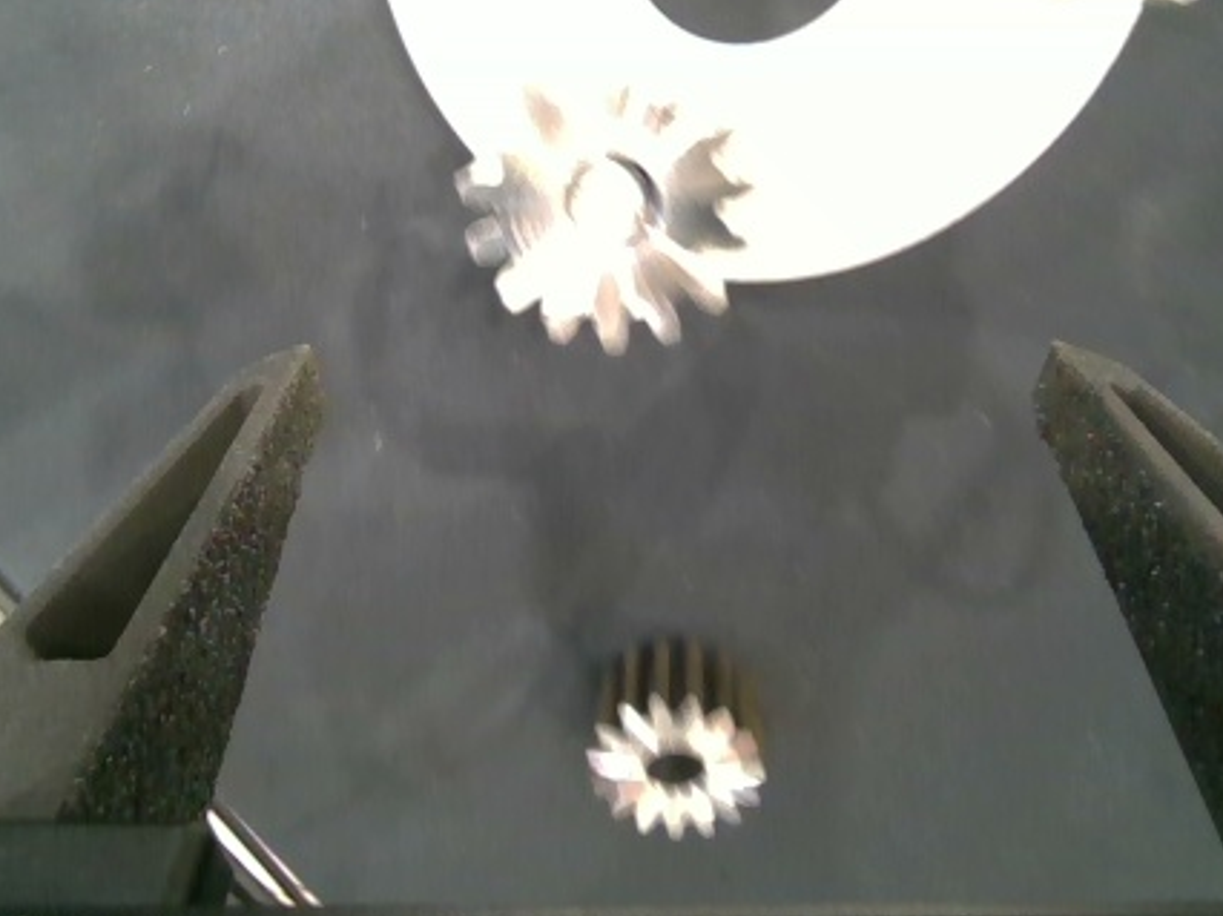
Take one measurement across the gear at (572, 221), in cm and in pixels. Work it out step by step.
True size ≈ 4.4 cm
Endpoints: (475, 221), (722, 221)
Size in the image = 722 - 475 = 247 px
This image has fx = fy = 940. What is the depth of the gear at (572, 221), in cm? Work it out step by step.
Depth = focal length * true size / size in the image = 940 * 4.4 / 247 = 16.7 cm
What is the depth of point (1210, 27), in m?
0.17
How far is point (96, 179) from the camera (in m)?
0.20
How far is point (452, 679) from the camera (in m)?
0.25
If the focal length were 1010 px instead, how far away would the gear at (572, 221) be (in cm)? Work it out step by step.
Depth = focal length * true size / size in the image = 1010 * 4.4 / 247 = 18.0 cm
